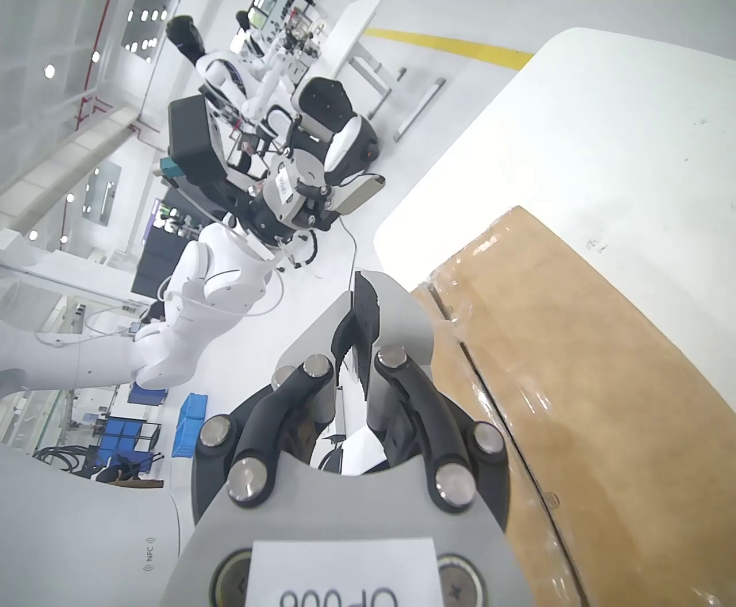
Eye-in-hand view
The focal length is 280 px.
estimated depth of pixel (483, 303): 25.7 cm.
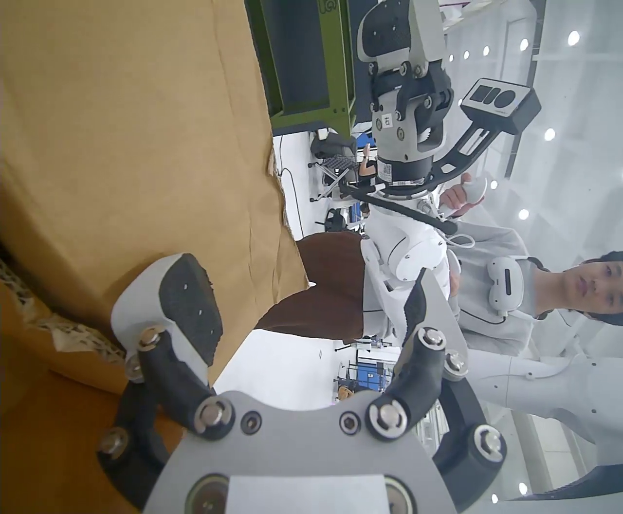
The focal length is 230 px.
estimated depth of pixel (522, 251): 71.2 cm.
